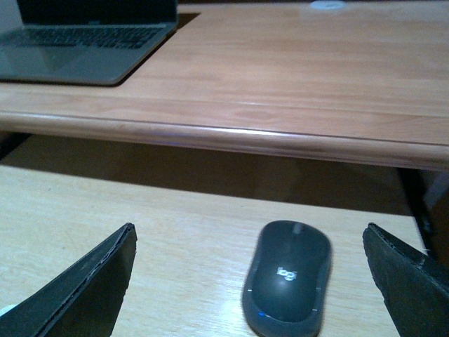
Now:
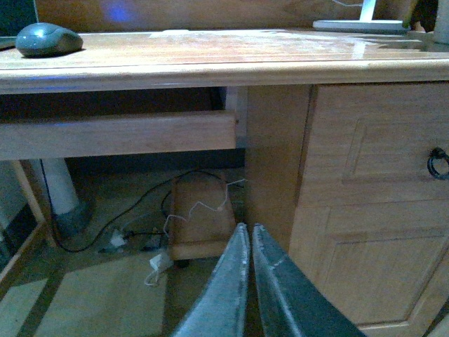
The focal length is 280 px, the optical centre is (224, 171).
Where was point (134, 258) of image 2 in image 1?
hidden
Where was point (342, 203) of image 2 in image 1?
out of view
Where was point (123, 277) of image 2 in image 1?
hidden
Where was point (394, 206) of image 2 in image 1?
out of view
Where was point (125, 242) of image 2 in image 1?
hidden
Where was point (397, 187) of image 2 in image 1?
out of view
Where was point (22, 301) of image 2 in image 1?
hidden
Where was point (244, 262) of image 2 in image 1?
on the gripper
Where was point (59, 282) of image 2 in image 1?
hidden
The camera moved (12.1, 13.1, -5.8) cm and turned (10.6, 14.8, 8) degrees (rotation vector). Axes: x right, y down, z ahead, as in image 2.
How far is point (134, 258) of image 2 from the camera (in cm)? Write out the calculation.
In image 1: hidden, so can't triangulate
Depth by eye ~ 112.4 cm
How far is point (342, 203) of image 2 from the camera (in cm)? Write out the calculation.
In image 1: out of view, so can't triangulate
Depth by eye ~ 45.1 cm
